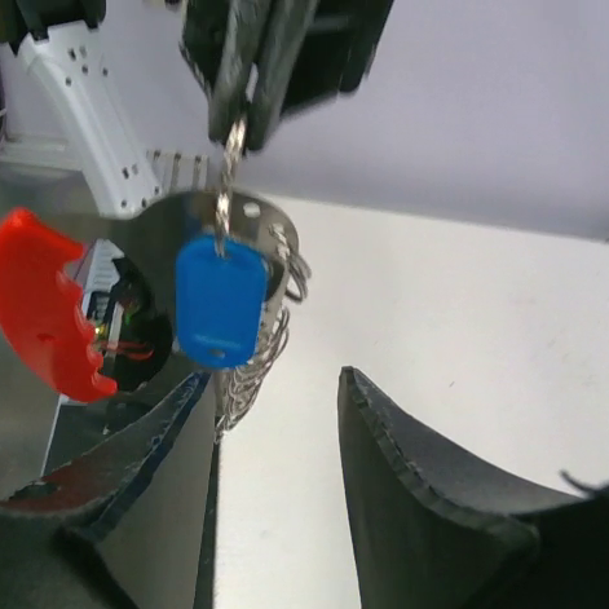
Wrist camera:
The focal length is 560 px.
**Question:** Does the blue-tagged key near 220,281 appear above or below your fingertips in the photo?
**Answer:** above

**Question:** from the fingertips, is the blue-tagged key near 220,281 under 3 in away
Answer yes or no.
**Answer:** yes

